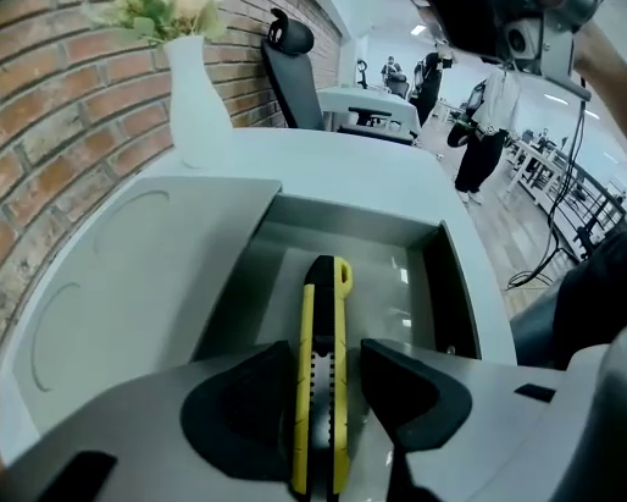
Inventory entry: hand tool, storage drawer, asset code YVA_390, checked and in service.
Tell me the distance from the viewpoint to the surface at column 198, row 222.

about 107 mm

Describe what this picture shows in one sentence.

A gripper's dark fingertips are on either side of a yellow-and-black utility knife above an open compartment in a white table, with a vase of flowers by a brick wall and people standing in the room behind.

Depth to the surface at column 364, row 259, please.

about 150 mm

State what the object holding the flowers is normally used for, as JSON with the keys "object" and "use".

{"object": "vase", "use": "holding and displaying flowers"}

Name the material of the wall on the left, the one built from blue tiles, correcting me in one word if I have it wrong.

Brick

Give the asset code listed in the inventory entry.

YVA_390

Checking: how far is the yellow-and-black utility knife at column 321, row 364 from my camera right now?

about 90 mm

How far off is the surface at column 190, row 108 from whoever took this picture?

about 204 mm

